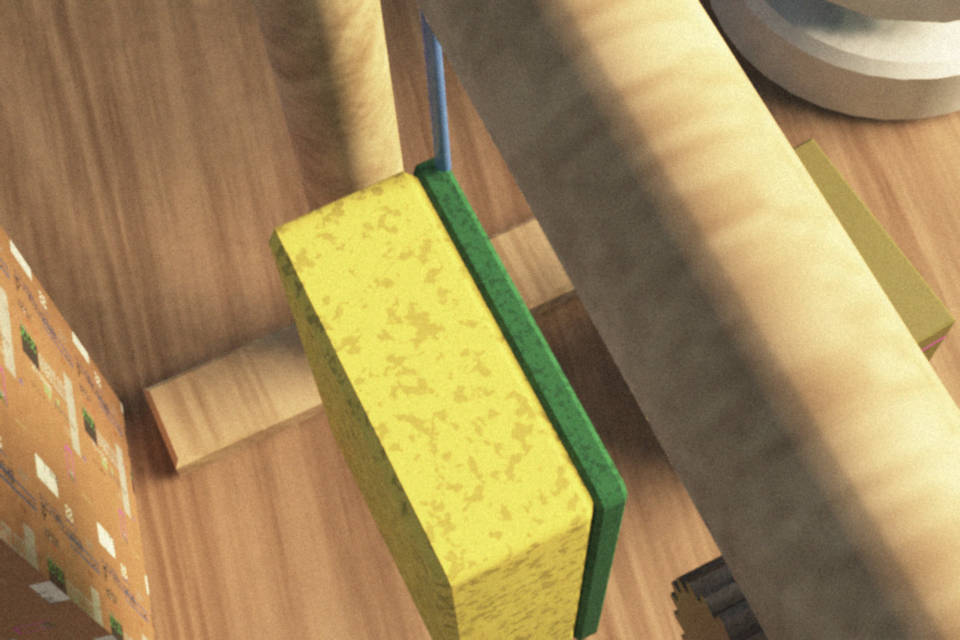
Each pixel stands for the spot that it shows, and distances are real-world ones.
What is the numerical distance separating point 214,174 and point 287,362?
3.28 inches

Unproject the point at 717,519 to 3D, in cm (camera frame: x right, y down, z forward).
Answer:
(2.3, 1.9, 15.3)

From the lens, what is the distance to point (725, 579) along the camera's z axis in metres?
0.242

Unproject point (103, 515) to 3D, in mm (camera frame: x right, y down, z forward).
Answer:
(-108, 56, 457)

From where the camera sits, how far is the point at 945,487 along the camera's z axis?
0.471ft

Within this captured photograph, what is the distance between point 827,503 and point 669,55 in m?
0.048

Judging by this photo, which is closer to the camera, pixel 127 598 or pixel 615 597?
pixel 127 598

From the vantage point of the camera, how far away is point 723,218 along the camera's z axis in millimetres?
154

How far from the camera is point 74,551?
1.343 feet

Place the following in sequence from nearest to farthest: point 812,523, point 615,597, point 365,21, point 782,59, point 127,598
point 812,523
point 365,21
point 127,598
point 615,597
point 782,59

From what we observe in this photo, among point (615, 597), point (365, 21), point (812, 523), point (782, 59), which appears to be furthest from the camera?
point (782, 59)

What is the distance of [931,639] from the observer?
0.138m

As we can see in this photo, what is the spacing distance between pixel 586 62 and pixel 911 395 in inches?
1.82

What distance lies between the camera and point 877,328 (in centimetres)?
15.1

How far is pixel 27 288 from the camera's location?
16.55 inches

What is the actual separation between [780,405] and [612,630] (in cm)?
36.1

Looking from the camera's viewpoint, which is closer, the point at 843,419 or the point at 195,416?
the point at 843,419

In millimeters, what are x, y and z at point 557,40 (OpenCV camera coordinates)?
(8, -29, 163)

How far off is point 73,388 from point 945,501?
348 mm

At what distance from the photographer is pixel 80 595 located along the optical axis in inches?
15.96

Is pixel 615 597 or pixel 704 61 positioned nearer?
pixel 704 61

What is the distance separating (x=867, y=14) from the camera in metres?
0.522

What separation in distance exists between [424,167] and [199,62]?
0.311 m
